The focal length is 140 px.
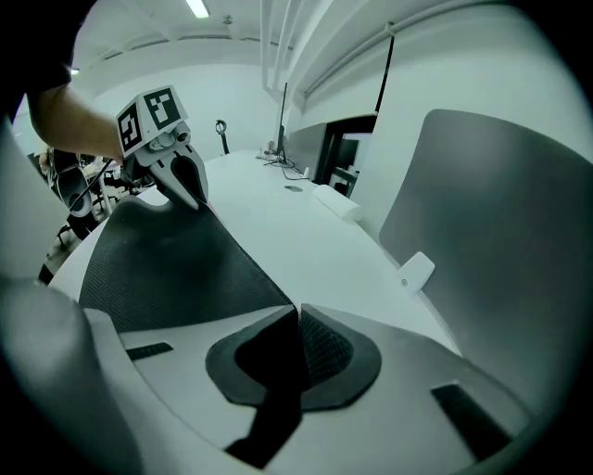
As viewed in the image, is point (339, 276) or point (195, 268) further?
point (339, 276)

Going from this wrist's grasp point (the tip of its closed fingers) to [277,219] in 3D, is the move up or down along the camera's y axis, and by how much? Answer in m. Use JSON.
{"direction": "up", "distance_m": 0.085}

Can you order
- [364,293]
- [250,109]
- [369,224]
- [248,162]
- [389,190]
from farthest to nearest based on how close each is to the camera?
[250,109]
[248,162]
[369,224]
[389,190]
[364,293]

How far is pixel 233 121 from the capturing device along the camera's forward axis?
2.130m

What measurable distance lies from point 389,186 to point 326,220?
0.402 metres

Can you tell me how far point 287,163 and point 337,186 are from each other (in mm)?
2067

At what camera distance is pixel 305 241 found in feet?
0.750

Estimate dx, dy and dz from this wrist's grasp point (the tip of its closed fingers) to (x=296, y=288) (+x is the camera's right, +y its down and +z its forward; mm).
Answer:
(5, 6, 46)

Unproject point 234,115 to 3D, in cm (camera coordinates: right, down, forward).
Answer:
(-124.6, -234.2, 208.1)

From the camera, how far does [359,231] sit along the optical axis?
0.298 meters

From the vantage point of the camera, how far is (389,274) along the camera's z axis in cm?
19.5

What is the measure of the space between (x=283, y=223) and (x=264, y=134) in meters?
3.023

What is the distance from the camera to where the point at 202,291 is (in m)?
0.124

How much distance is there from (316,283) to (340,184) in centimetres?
290.6

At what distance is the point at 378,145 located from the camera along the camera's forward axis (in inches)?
21.28

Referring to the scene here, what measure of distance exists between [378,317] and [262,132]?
3.240m

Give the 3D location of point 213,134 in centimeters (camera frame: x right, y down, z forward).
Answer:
(-169.8, -202.5, 216.3)

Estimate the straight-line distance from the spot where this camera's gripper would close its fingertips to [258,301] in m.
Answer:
0.038

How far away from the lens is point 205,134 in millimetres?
2112

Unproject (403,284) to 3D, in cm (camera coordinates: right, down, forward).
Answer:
(15.7, 7.3, 17.4)

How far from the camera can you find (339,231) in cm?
28.0

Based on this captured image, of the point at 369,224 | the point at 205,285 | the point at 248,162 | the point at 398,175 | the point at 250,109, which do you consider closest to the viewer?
the point at 205,285

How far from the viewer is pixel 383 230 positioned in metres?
0.229

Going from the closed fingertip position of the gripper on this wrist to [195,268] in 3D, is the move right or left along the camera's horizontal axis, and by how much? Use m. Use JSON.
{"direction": "left", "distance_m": 0.114}

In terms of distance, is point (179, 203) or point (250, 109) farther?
point (250, 109)

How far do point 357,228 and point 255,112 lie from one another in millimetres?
3180

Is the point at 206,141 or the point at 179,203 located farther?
the point at 206,141
